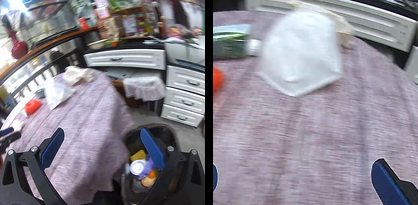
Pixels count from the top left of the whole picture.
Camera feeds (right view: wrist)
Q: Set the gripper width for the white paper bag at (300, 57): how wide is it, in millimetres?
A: 110
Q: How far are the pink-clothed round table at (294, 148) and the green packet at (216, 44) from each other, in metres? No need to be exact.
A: 0.20
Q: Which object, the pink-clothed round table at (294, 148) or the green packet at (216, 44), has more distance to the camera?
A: green packet
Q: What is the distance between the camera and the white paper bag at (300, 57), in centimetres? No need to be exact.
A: 24
